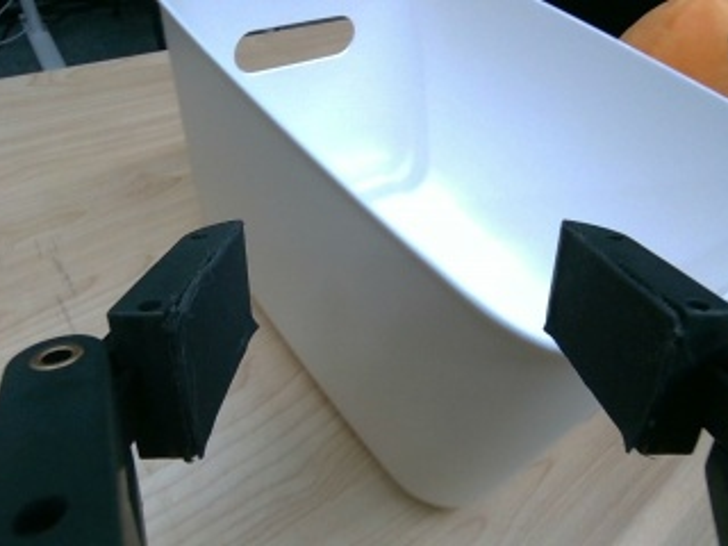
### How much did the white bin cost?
I can't tell from the photo how much the bin cost.

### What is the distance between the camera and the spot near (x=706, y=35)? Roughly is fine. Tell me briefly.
Close to 35 cm.

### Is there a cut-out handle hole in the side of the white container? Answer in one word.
Yes

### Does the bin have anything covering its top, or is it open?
The bin is open at the top, with nothing covering it.

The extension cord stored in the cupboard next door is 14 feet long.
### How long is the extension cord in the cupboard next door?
The extension cord is 14 feet long.

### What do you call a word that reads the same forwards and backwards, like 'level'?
A word that reads the same in both directions is called a palindrome.

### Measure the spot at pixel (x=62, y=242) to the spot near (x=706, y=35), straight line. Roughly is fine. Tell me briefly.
Straight line: 46 cm.

